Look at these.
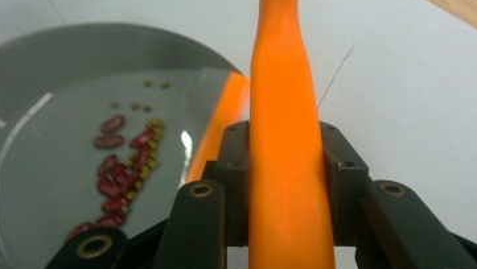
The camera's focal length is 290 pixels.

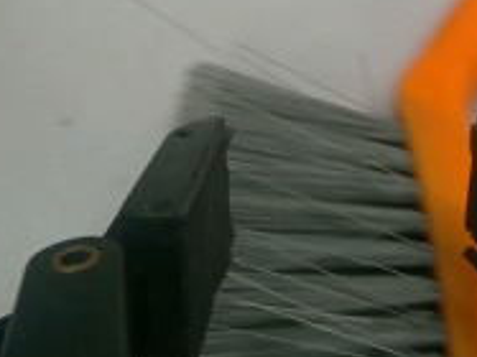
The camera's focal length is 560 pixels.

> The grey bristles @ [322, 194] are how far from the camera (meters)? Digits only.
0.141
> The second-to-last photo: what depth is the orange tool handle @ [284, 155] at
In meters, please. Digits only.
0.085
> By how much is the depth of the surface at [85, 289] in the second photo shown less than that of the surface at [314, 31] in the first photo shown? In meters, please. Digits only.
0.181
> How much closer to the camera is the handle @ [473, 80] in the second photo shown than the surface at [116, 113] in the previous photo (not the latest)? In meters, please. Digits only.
0.049
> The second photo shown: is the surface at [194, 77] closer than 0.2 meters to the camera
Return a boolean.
true
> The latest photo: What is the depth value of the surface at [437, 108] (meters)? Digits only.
0.143
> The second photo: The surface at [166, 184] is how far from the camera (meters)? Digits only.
0.078
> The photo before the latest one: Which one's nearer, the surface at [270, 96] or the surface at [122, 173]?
surface at [270, 96]
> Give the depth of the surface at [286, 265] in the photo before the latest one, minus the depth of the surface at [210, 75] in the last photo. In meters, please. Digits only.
-0.103
